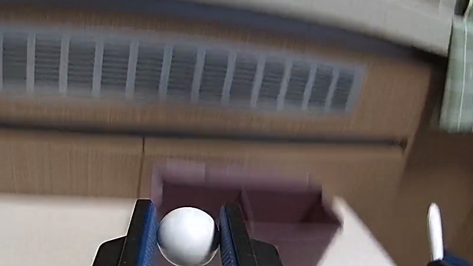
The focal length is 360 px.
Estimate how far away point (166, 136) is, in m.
0.445
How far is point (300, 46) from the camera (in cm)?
42.4
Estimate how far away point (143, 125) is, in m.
0.427
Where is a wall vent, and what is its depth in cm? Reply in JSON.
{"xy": [143, 67], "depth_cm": 39.5}
